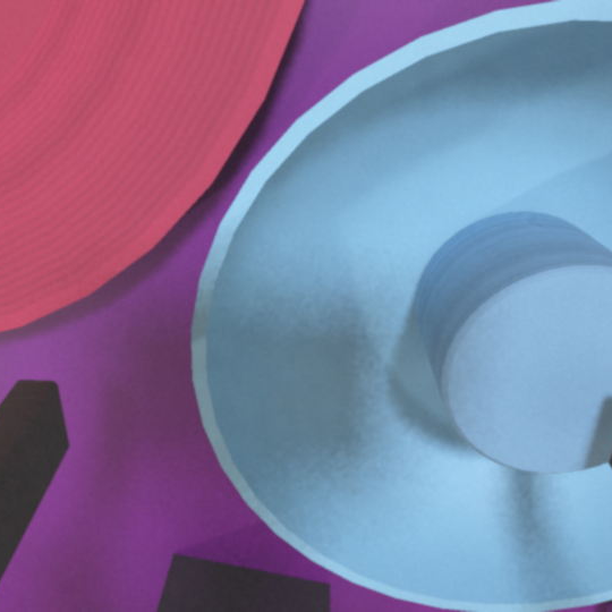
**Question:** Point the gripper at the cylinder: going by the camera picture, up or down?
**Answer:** up

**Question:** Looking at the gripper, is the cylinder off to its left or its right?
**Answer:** right

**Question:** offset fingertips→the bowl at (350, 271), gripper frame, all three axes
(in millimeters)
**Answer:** right: 6 mm, up: 9 mm, forward: 48 mm

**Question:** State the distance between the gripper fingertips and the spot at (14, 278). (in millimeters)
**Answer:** 86 mm

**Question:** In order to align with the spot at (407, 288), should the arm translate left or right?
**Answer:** right

